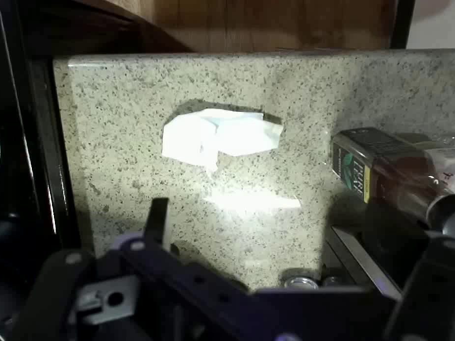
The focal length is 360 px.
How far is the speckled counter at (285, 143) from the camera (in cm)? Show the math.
Physical size ~ 30.8 cm
Endpoints: (284, 53), (287, 267)
Size in the image = sqrt((287 - 284)**2 + (267 - 53)**2) = 214 px
Depth = focal length * physical size / size in the image = 360 * 30.8 / 214 = 51.8 cm
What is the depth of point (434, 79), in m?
0.454
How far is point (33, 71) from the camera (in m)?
0.395
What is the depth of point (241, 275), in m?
0.552
